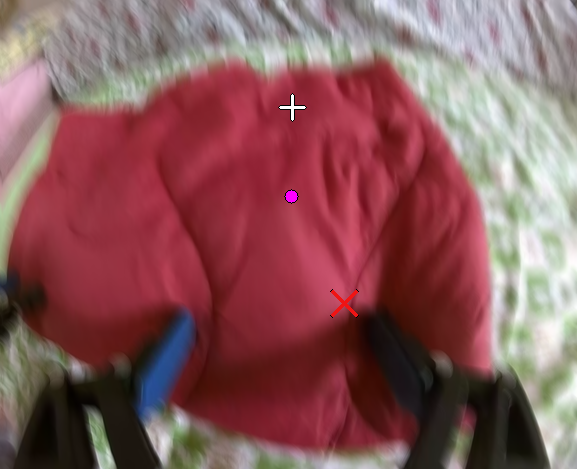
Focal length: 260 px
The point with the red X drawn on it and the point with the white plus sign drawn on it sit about 132 millimeters from each other.
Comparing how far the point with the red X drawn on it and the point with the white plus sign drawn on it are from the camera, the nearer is the point with the red X drawn on it.
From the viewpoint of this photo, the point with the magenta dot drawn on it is 127 millimeters away.
